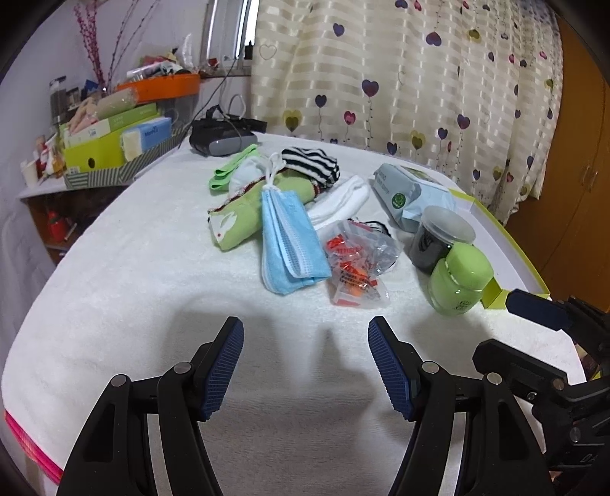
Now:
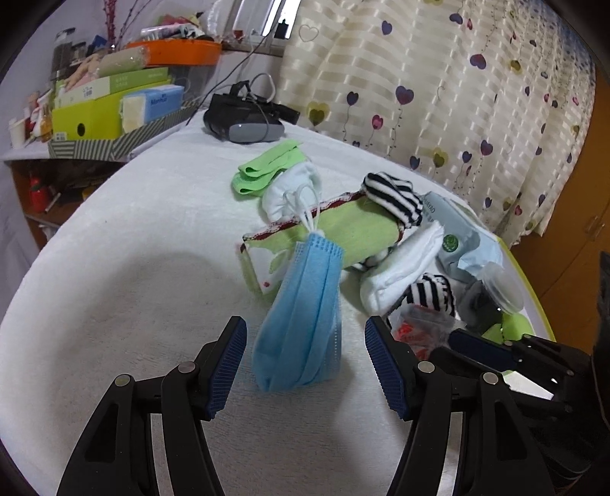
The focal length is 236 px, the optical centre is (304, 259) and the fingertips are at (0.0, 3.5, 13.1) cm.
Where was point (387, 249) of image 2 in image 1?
[310, 203]
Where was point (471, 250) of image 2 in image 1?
[414, 200]
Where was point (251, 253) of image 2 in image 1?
[211, 219]
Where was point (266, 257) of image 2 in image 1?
[219, 219]
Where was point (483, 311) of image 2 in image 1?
[430, 249]
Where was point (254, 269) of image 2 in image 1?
[212, 228]
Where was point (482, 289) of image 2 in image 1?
[424, 230]
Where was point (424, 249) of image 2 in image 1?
[342, 198]
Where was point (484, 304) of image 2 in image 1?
[430, 243]
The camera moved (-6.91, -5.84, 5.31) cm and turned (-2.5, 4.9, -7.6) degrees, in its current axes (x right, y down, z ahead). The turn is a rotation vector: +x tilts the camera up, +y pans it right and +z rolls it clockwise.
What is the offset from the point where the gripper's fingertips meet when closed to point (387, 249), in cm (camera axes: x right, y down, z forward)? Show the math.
Same point in image 1: (310, 203)
Lens distortion: small
Without the rotation = (310, 203) rotated by (2.5, -4.9, 7.6) degrees = (298, 192)
Disparity in x = 298 - 387 = -89 px
Pixels from centre = 298 - 304 = -6 px
Depth = (focal length * move right - pixels from centre * move ahead) / disparity = (236 * (-6.91) - (-6) * 5.31) / (-89) = (-1630.76 - (-31.86)) / (-89) = -1598.9 / (-89) = 18.0 cm
Right of the camera ~ 6.6 cm
Down from the camera ~ -0.8 cm
From the fingertips = (right, down, depth) - fingertips = (6.6, -0.8, 18.0) - (0.0, 3.5, 13.1) = (6.6, -4.3, 4.9) cm
If I closed now, would that point be between the fingertips? no
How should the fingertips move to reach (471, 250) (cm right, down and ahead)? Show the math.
Same point in image 1: (414, 200)
Lens distortion: too large to triangulate
Estimated depth ~ 22.4 cm
Right of the camera ~ 19.5 cm
Down from the camera ~ -1.0 cm
From the fingertips = (right, down, depth) - fingertips = (19.5, -1.0, 22.4) - (0.0, 3.5, 13.1) = (19.5, -4.5, 9.3) cm
If I closed now, would that point be between the fingertips? no
